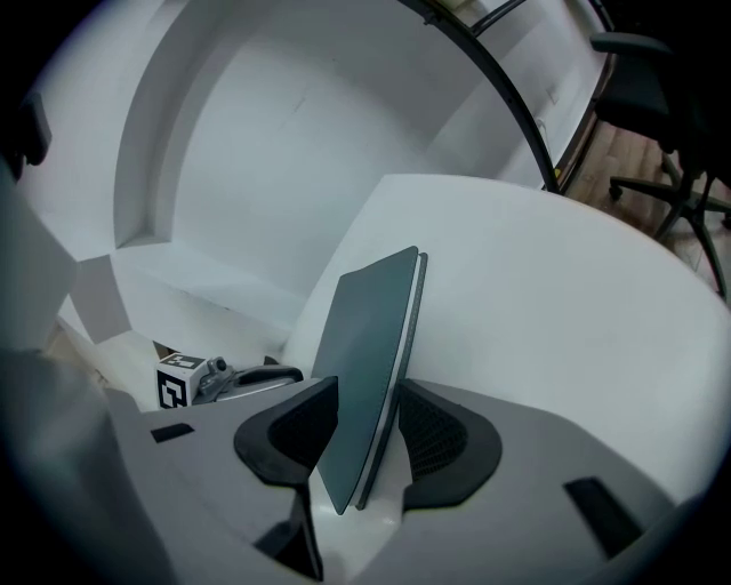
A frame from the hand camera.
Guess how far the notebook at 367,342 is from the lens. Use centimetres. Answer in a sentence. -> The range from the camera to the notebook at 367,342 is 14.6 centimetres.
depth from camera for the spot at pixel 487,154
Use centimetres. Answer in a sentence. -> In camera coordinates, the spot at pixel 487,154 has a depth of 46.4 centimetres.
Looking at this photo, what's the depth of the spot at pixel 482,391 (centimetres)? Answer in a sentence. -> The depth of the spot at pixel 482,391 is 7.0 centimetres.
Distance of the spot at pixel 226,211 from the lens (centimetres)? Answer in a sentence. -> The camera sees the spot at pixel 226,211 at a depth of 43.4 centimetres.
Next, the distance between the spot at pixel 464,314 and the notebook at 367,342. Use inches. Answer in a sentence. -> The distance separating the spot at pixel 464,314 and the notebook at 367,342 is roughly 3.2 inches.
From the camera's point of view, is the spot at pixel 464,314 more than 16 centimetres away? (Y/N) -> N.
